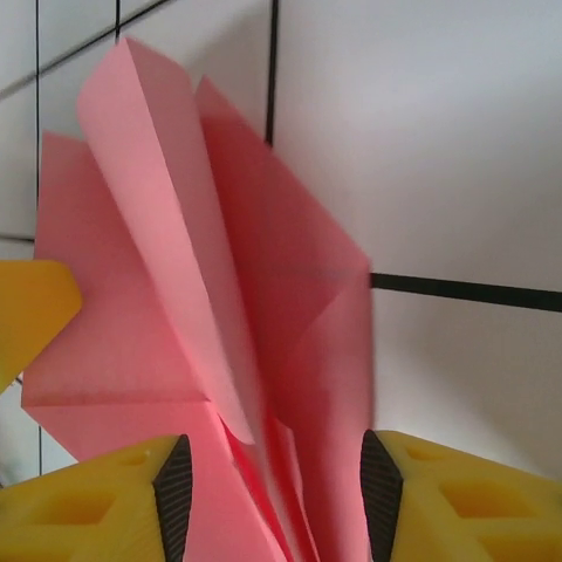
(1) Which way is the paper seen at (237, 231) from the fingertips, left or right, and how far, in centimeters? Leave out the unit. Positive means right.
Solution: -1.2
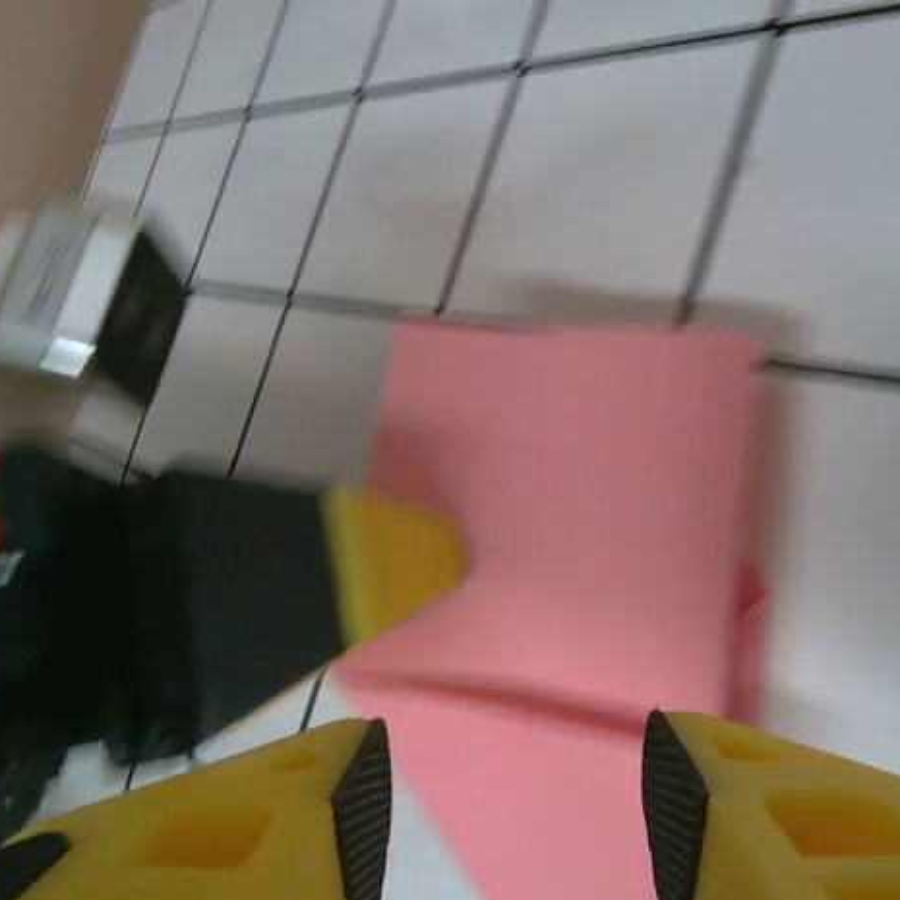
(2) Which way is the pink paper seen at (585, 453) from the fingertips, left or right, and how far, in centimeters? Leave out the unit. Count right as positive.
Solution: 1.9
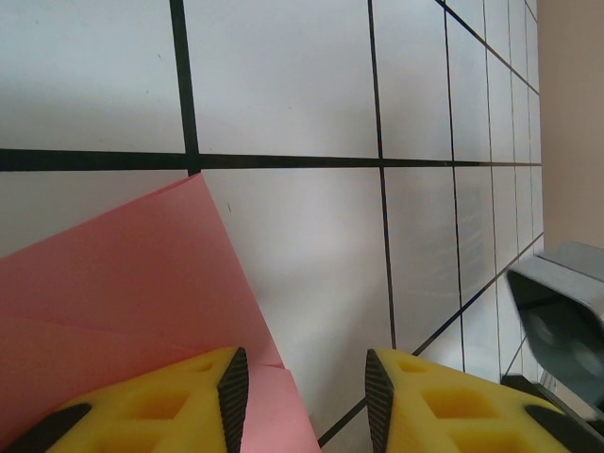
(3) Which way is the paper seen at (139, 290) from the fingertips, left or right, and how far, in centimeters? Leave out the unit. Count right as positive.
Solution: -3.6
